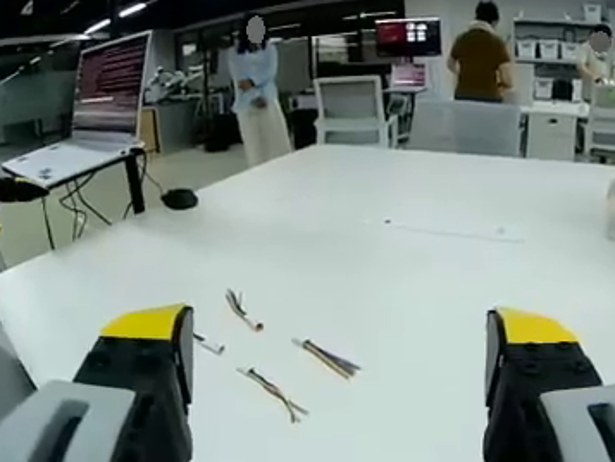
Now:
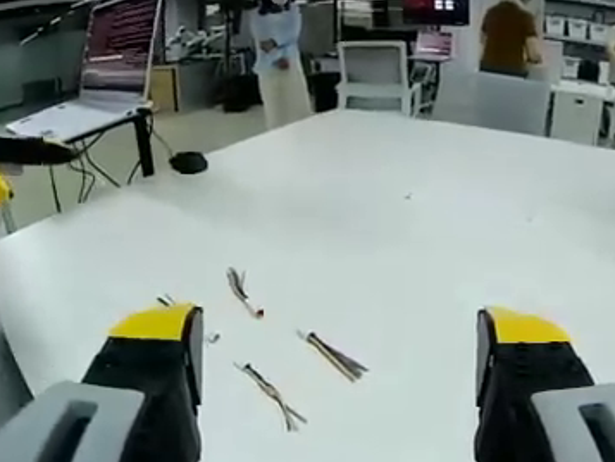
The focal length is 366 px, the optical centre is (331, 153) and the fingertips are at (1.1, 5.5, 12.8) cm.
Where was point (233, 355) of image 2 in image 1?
[236, 363]
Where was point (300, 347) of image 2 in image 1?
[297, 353]
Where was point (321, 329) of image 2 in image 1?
[314, 337]
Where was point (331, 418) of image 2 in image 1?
[331, 412]
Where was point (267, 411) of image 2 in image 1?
[271, 407]
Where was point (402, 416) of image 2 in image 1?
[395, 405]
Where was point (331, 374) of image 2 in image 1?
[327, 375]
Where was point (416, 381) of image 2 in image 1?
[406, 375]
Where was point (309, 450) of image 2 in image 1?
[311, 442]
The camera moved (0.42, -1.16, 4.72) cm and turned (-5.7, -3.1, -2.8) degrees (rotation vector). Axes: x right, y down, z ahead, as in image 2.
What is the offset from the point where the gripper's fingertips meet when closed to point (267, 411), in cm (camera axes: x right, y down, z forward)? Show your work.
Match in image 1: (271, 407)
Lens distortion: noticeable, but triangulation still works here
Without the rotation = (271, 407) rotated by (5.7, 3.1, 2.8) degrees = (284, 352)
Shift in y = 352 - 411 = -59 px
Pixels from centre = 352 - 153 = 199 px
Depth = (focal length · move down - pixels from centre · move ahead) / shift = (366 · (-1.16) - 199 · 4.72) / (-59) = (-424.56 - 939.28) / (-59) = -1363.84 / (-59) = 23.1 cm
Right of the camera ≈ -5.0 cm
Down from the camera ≈ 20.1 cm
Offset = (right, down, depth) - fingertips = (-5.0, 20.1, 23.1) - (1.1, 5.5, 12.8) = (-6.1, 14.6, 10.3) cm
Would closing now pinch that exact spot? no
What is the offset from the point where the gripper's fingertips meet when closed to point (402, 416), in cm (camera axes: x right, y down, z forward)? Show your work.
Match in image 1: (395, 405)
Lens distortion: too large to triangulate
Estimated depth ≈ 22.7 cm
Right of the camera ≈ 5.5 cm
Down from the camera ≈ 20.4 cm
Offset = (right, down, depth) - fingertips = (5.5, 20.4, 22.7) - (1.1, 5.5, 12.8) = (4.4, 14.9, 9.9) cm
Would closing now pinch that exact spot? no
